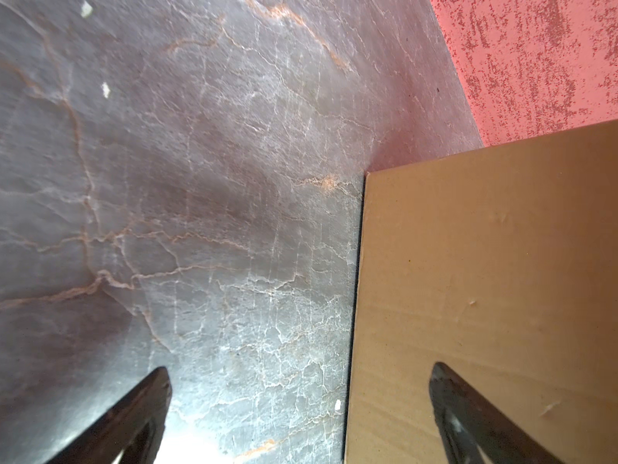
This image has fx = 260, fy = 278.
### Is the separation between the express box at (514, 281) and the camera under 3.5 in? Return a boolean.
False

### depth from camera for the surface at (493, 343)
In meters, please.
0.153 m

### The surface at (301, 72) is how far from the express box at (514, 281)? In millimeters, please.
184 mm

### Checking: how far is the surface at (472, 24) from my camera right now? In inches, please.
16.5 in

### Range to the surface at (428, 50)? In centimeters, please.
36.7 cm

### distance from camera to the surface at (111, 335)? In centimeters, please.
10.5 cm

